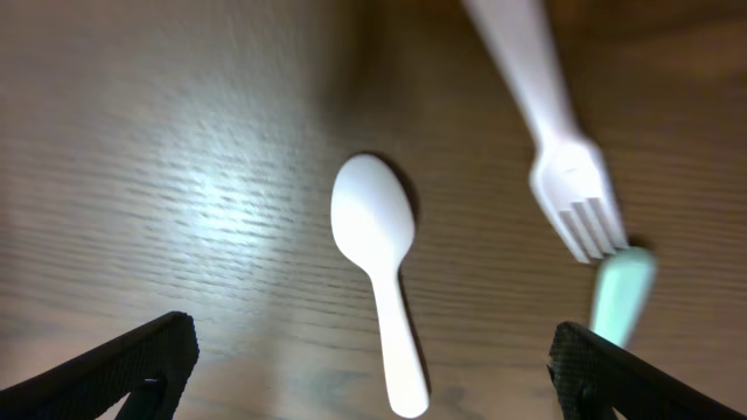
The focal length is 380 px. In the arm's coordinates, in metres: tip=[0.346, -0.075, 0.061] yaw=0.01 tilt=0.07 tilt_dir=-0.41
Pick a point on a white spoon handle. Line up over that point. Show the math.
White spoon handle: at (403, 371)
Going straight down, the gripper lands at: (359, 216)
Error right in the picture ~ 0.023 m
Error up in the picture ~ -0.100 m
Picture right, in the arm's axes = (cos(yaw), sin(yaw)) = (cos(0.01), sin(0.01)) = (1.000, 0.010)
Picture up, in the arm's axes = (-sin(yaw), cos(yaw)) = (-0.010, 1.000)
Move = error right * picture right + error up * picture up = 0.023 * (1.000, 0.010) + (-0.100) * (-0.010, 1.000) = (0.024, -0.100) m
New position = tip + move = (0.346, -0.075) + (0.024, -0.100) = (0.370, -0.175) m
Length of the move = sqrt(0.024**2 + (-0.100)**2) = 0.103 m
Lined up already (within 0.02 m)? 0.103 >= 0.02, so no
